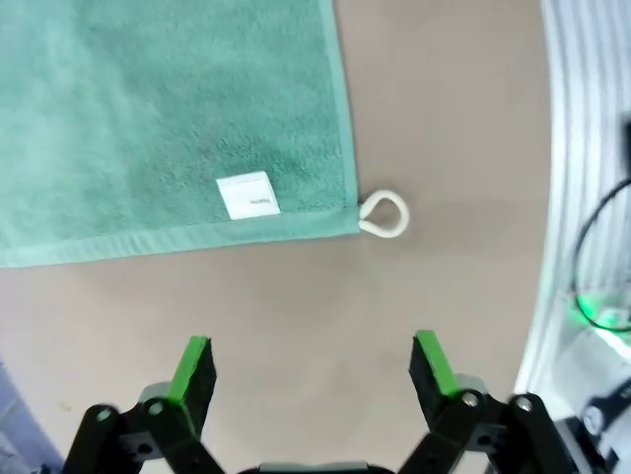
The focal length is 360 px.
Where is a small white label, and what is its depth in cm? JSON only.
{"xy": [248, 197], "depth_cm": 22.1}
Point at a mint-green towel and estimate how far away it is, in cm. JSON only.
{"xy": [136, 103], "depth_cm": 20.3}
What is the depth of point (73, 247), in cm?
24.7
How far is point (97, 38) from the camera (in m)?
0.187
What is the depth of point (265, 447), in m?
0.307
